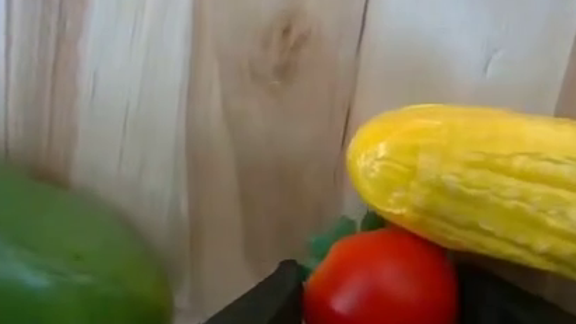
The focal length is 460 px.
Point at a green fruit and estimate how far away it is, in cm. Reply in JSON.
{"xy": [28, 289], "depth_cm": 8.6}
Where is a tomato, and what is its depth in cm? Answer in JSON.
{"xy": [380, 291], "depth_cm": 8.4}
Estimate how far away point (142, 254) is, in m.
0.102
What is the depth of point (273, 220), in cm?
11.3
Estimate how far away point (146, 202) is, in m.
0.113
